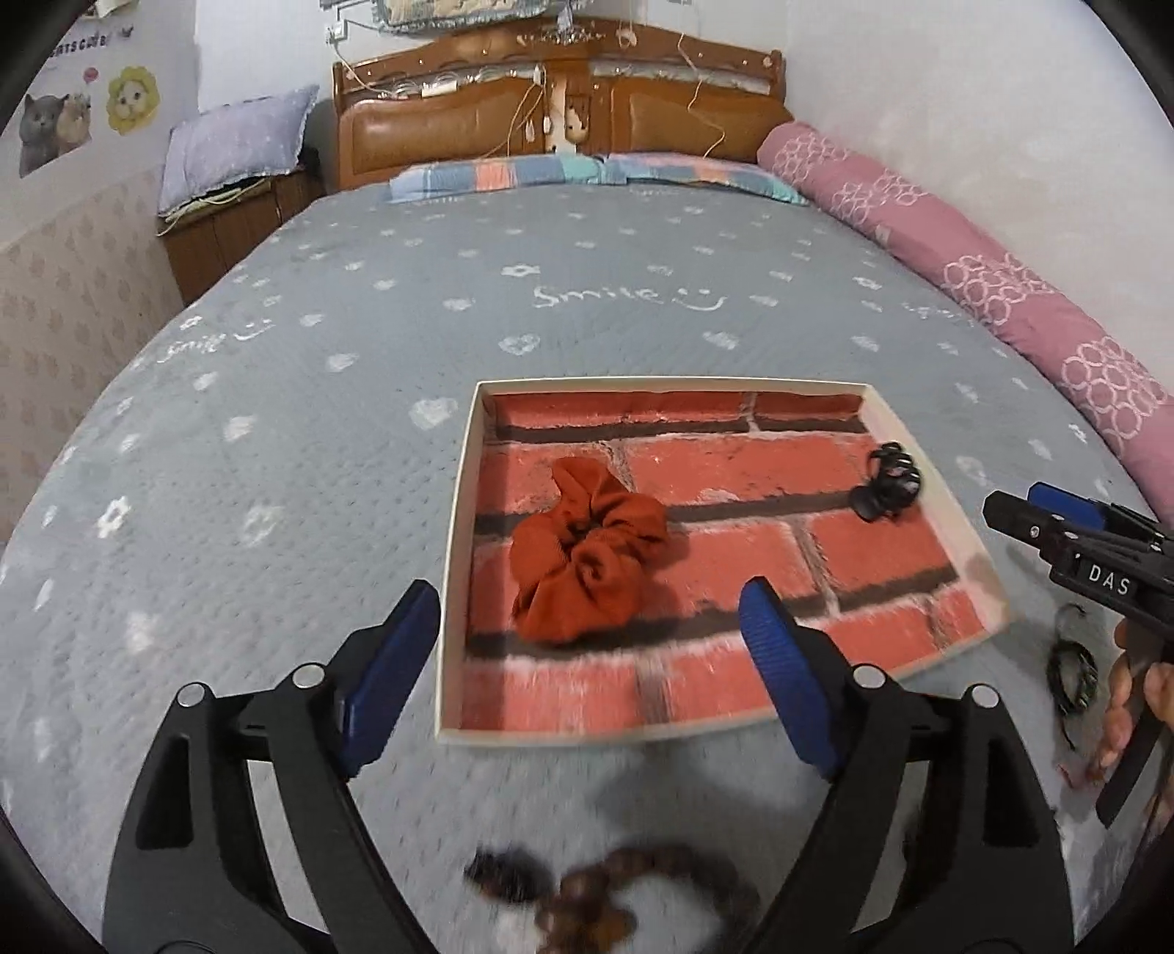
In the real world, how wide is the orange scrunchie in centimetres? No need to be exact.
roughly 7 cm

Which one is more distant from the lens: the orange scrunchie or the grey blanket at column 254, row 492?
The farther one is the grey blanket.

